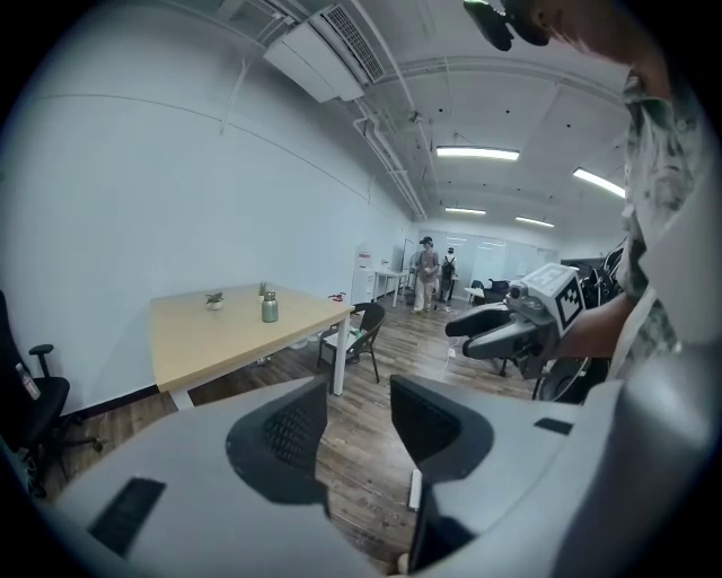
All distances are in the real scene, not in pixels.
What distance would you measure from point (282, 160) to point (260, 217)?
2.244 feet

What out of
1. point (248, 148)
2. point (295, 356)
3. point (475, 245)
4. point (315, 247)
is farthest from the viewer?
point (475, 245)

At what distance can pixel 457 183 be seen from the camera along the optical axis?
181.96 inches

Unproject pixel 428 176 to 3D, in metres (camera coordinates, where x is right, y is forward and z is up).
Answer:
(2.127, 4.607, 3.580)

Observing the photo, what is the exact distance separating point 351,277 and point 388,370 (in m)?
1.91

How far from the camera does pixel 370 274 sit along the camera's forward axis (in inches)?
129.42

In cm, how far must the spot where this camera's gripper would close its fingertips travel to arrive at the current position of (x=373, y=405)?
142.4

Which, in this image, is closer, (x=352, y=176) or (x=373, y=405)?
(x=373, y=405)

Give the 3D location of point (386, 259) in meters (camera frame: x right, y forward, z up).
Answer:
(0.698, 4.582, 0.838)

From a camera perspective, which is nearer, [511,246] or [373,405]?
[373,405]

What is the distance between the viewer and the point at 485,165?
3221mm

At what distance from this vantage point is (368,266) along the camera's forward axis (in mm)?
3172

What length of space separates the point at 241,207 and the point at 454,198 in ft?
21.76

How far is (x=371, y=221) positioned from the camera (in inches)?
137.80

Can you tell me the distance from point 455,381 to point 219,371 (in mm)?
1998

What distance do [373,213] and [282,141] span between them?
243.4cm

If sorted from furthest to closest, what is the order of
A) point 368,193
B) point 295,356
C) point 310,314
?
point 368,193
point 295,356
point 310,314

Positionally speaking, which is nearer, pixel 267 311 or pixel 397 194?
pixel 267 311

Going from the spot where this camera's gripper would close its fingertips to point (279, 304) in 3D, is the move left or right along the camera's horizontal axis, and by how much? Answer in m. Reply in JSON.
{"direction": "left", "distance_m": 0.518}

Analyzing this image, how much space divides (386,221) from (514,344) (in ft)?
14.58

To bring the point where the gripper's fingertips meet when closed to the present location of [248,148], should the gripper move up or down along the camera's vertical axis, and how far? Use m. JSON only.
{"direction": "up", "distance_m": 1.344}

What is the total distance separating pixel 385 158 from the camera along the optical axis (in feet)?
8.22

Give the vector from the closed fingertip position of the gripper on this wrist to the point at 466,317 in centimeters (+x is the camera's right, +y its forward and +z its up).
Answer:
(16.9, 14.7, 0.6)

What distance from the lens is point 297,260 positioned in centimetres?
197.5

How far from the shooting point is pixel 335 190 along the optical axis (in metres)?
2.31

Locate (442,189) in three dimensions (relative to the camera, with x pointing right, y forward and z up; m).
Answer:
(2.803, 5.009, 3.448)

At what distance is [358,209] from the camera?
2.96 m
